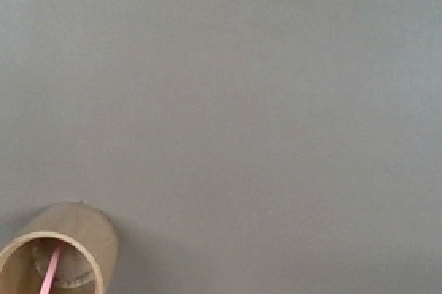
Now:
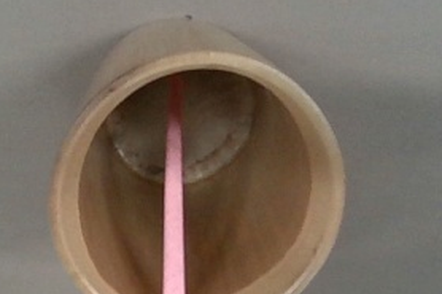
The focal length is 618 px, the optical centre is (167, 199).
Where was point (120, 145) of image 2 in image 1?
[37, 263]
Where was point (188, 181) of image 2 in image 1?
[71, 286]
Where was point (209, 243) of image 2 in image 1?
out of view
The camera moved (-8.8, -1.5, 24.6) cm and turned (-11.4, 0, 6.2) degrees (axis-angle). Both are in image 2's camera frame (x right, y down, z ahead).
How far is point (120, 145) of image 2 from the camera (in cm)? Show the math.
Same point in image 1: (37, 263)
Lens distortion: small
Corrected for the turn = (37, 263) rotated by (11.4, 0, -6.2) degrees = (38, 154)
Disparity in x = 38 - 120 = -82 px
Pixels from centre = 38 - 167 = -129 px
Depth = (focal length × move right - pixels from centre × move ahead) / disparity = (618 × (-8.8) - (-129) × 24.6) / (-82) = (-5438.4 - (-3173.4)) / (-82) = -2265 / (-82) = 27.6 cm
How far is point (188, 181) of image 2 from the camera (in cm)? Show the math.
Same point in image 1: (71, 286)
Lens distortion: small
Corrected for the turn = (71, 286) rotated by (11.4, 0, -6.2) degrees = (75, 172)
Disparity in x = 75 - 188 = -113 px
Pixels from centre = 75 - 167 = -92 px
Depth = (focal length × move right - pixels from centre × move ahead) / disparity = (618 × (-8.8) - (-92) × 24.6) / (-113) = (-5438.4 - (-2263.2)) / (-113) = -3175.2 / (-113) = 28.1 cm
